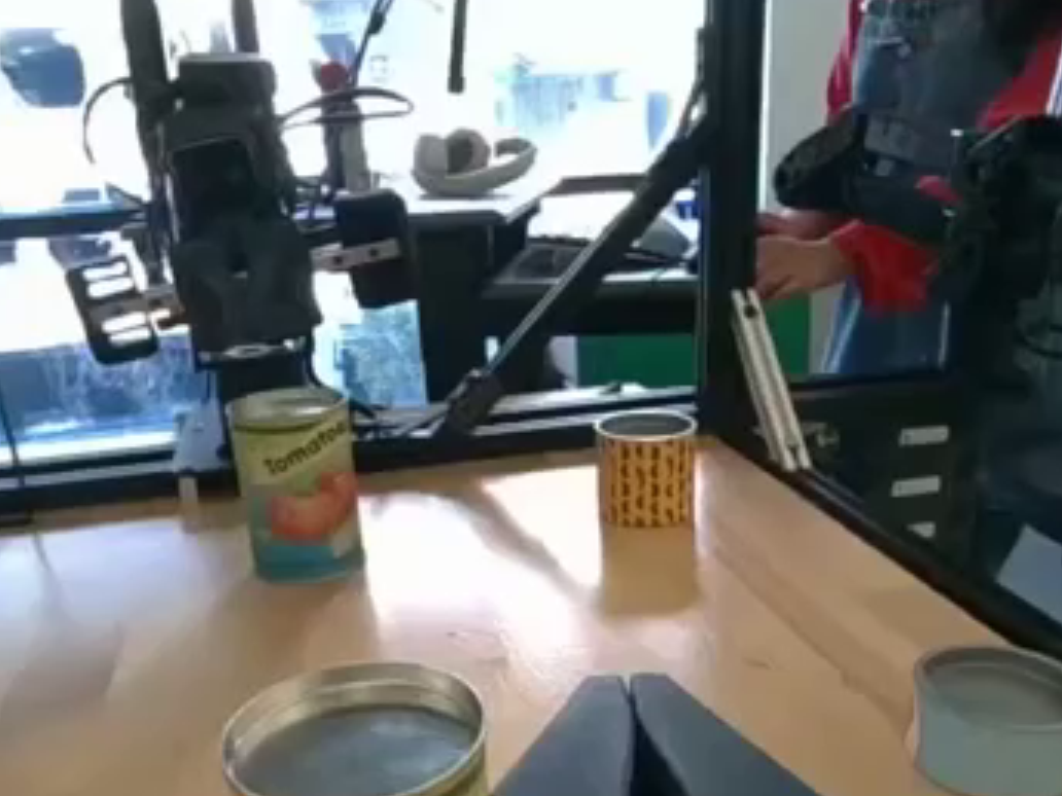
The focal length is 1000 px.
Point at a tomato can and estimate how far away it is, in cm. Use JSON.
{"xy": [291, 482], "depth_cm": 55.4}
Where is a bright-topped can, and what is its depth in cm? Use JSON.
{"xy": [356, 772], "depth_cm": 24.1}
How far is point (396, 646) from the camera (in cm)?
49.7
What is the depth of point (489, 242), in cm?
114.9
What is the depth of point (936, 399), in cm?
77.5
